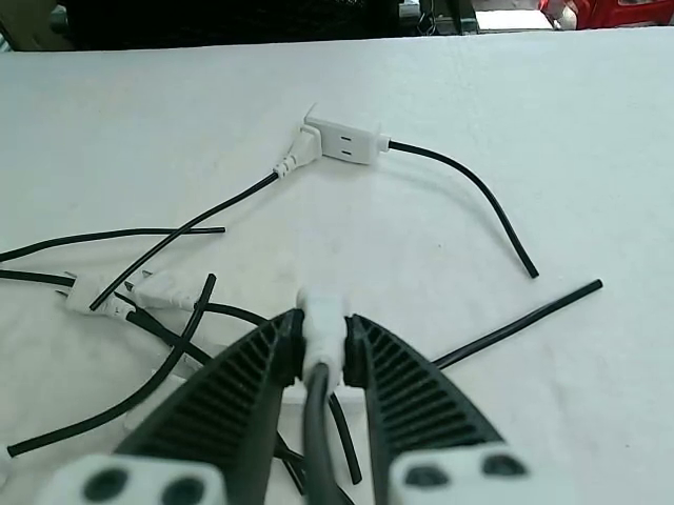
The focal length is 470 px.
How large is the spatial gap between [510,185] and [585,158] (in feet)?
0.186

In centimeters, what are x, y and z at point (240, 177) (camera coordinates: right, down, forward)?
(-6.9, -4.9, 30.9)

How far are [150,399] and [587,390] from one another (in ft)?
0.685

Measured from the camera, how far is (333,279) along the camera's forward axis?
26.4cm

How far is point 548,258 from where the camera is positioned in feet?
0.878

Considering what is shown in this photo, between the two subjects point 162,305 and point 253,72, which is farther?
point 253,72

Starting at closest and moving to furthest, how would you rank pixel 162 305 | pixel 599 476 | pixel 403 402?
pixel 403 402, pixel 599 476, pixel 162 305

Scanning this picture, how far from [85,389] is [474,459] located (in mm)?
219

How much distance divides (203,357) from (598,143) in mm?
280

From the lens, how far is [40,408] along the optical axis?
231mm

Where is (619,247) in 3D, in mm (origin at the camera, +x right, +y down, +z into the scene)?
(154, -3, 271)

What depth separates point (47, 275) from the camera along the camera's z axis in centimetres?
26.7

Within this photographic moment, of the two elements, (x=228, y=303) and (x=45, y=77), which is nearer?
(x=228, y=303)

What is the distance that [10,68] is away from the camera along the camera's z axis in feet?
1.267

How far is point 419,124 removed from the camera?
1.087ft

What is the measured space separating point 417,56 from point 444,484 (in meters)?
0.361

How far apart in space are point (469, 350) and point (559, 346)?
1.82 inches

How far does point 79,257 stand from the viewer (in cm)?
27.8

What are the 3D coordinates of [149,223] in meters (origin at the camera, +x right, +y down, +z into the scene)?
(-0.121, -0.018, 0.290)

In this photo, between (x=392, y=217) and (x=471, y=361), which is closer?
(x=471, y=361)

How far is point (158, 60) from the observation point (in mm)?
384

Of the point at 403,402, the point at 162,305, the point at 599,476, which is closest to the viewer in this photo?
the point at 403,402

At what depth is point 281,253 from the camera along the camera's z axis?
275mm
